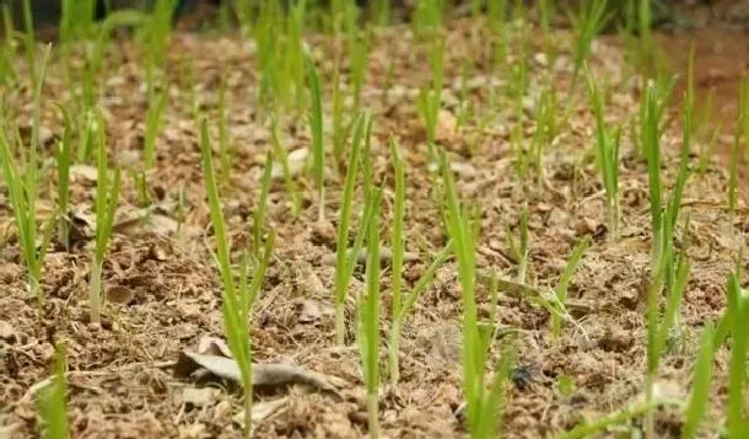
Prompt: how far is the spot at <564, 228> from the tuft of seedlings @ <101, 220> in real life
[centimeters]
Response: ~25.7 cm.

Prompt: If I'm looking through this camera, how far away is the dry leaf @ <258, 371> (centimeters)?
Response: ~77.2 cm.

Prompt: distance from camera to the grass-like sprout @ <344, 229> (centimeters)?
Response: ~78.1 cm.

